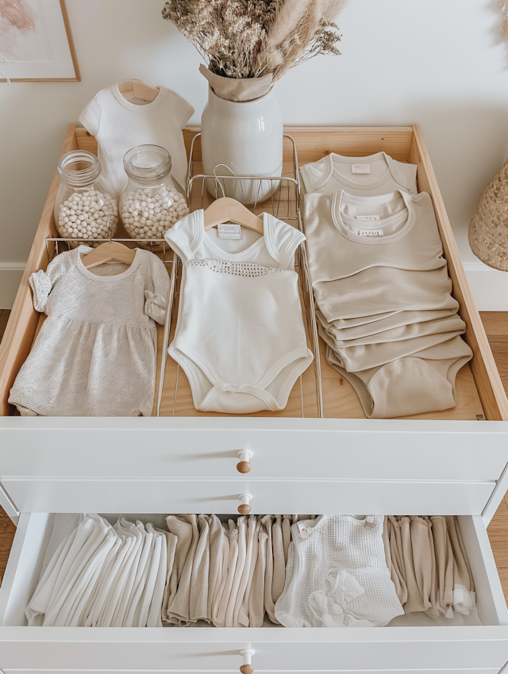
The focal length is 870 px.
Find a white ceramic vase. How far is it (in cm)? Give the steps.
Location: (242, 145)
Opposite edges: (239, 103), (248, 204)
Size in the image = √((248 - 239)² + (204 - 103)²) = 101 px
Physical size ≈ 18.9 cm
Distance from the camera = focal length · physical size / size in the image = 870 · 18.9 / 101 = 162.8 cm
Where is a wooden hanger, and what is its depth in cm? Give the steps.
Location: (231, 214)
Opposite edges: (205, 209), (262, 221)
Size in the image = √((262 - 205)² + (221 - 209)²) = 58 px
Physical size ≈ 10.6 cm
Distance from the camera = focal length · physical size / size in the image = 870 · 10.6 / 58 = 159.0 cm
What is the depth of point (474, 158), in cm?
196.4
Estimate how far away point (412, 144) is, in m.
1.856
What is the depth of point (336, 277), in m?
1.573
